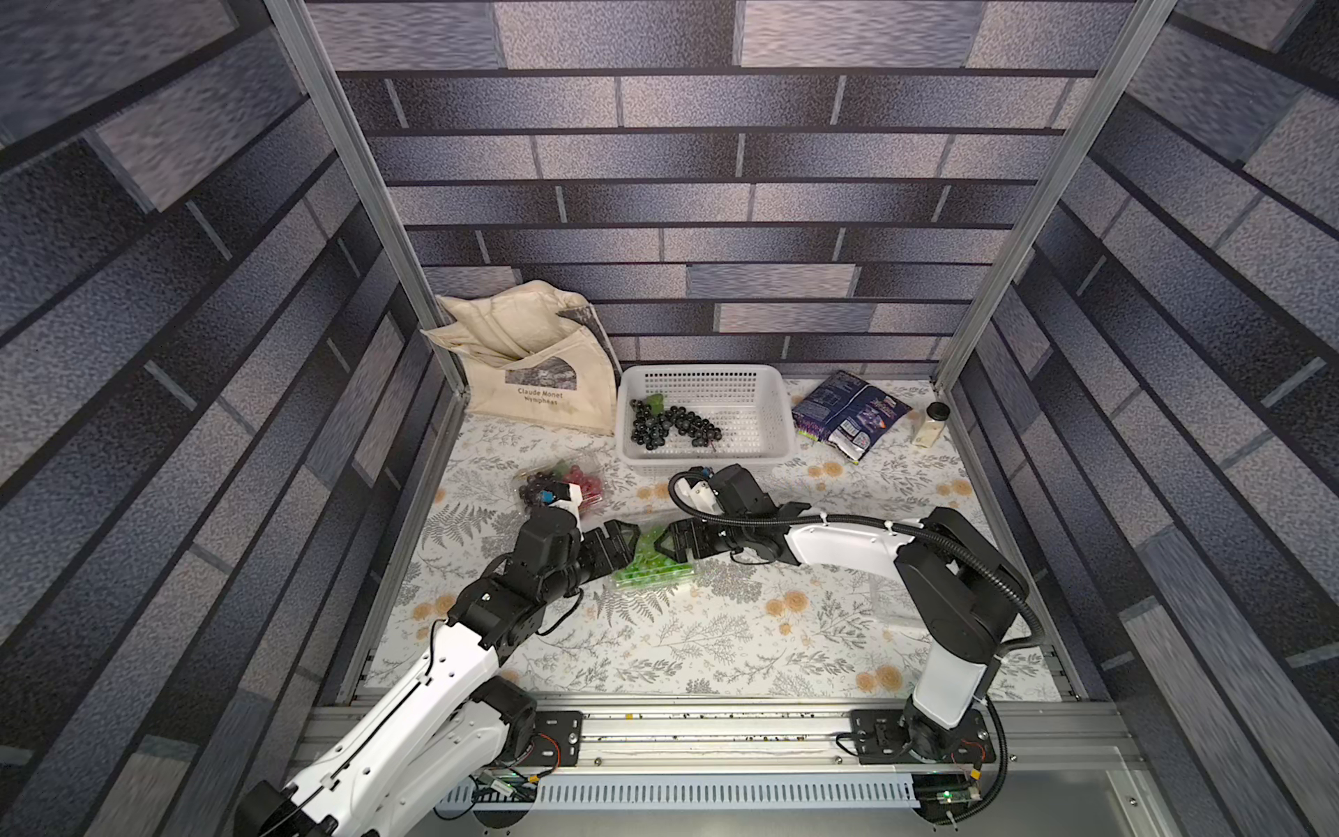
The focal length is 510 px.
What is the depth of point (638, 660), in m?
0.830
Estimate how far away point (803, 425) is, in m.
1.115
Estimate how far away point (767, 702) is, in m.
0.804
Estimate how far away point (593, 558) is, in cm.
69.6
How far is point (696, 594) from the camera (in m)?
0.903
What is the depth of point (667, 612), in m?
0.880
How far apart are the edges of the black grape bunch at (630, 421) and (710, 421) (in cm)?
17.6
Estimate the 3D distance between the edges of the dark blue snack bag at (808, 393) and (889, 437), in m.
0.197
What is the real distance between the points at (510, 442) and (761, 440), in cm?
55.7
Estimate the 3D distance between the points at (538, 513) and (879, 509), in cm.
70.1
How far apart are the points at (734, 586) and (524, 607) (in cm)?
45.4
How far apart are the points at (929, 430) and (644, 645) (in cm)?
72.0
